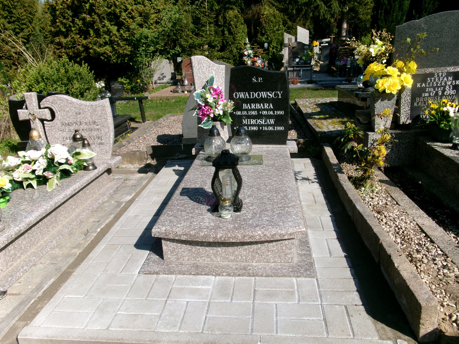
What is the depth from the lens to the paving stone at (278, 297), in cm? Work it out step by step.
Opposite edges: (255, 296), (296, 296)
Physical size across the line of sight ≈ 19.6 cm
Size in pixels = 296 - 255 = 41 px
Focal length ≈ 370 px
Distance from the camera = focal length * physical size / size in pixels = 370 * 19.6 / 41 = 176.9 cm
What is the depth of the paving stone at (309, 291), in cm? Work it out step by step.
Opposite edges: (308, 278), (308, 303)
Physical size across the line of sight ≈ 11.8 cm
Size in pixels = 303 - 278 = 25 px
Distance from the camera = focal length * physical size / size in pixels = 370 * 11.8 / 25 = 174.6 cm
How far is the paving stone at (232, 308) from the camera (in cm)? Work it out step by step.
Opposite edges: (208, 308), (252, 310)
Physical size across the line of sight ≈ 19.7 cm
Size in pixels = sqrt((252 - 208)^2 + (310 - 308)^2) = 44 px
Distance from the camera = focal length * physical size / size in pixels = 370 * 19.7 / 44 = 165.7 cm
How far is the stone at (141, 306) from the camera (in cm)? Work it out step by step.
Opposite edges: (120, 306), (163, 307)
Physical size across the line of sight ≈ 19.7 cm
Size in pixels = sqrt((163 - 120)^2 + (307 - 306)^2) = 43 px
Distance from the camera = focal length * physical size / size in pixels = 370 * 19.7 / 43 = 169.5 cm
